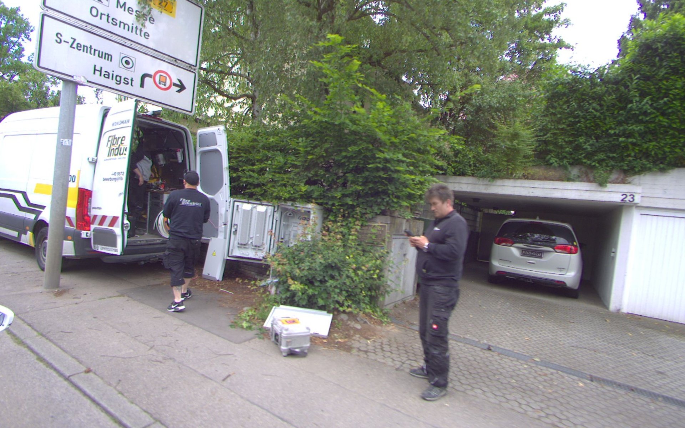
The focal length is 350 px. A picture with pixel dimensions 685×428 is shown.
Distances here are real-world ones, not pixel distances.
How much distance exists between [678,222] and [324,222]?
7.02 metres

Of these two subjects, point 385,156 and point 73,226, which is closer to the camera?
point 385,156

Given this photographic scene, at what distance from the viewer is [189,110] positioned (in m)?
5.69

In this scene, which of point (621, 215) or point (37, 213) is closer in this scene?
point (37, 213)

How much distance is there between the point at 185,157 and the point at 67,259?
95.3 inches

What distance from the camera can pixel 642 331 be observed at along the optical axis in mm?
6010

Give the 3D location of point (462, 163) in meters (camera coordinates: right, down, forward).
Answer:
(2.88, -1.40, 8.59)

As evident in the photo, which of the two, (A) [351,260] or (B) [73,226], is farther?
(B) [73,226]

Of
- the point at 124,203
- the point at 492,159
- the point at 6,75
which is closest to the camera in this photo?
the point at 124,203

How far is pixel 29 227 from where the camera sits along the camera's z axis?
5.77 m

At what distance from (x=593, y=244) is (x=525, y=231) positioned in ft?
19.1

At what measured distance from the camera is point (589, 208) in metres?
8.93

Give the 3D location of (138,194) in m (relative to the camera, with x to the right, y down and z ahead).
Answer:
(-3.56, -0.48, 6.10)

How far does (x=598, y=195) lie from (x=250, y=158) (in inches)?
271

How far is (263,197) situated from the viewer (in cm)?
589

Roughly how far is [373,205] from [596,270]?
9.17 meters

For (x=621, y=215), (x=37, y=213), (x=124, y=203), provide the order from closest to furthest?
(x=124, y=203) → (x=37, y=213) → (x=621, y=215)

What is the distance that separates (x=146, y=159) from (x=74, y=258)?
1910mm

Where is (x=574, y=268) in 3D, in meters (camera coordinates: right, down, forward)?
(4.98, 0.94, 7.61)

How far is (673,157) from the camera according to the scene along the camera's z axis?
681 centimetres

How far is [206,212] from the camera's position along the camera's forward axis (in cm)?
447

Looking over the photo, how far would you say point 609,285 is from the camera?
25.8 ft

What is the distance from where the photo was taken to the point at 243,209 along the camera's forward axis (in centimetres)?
553
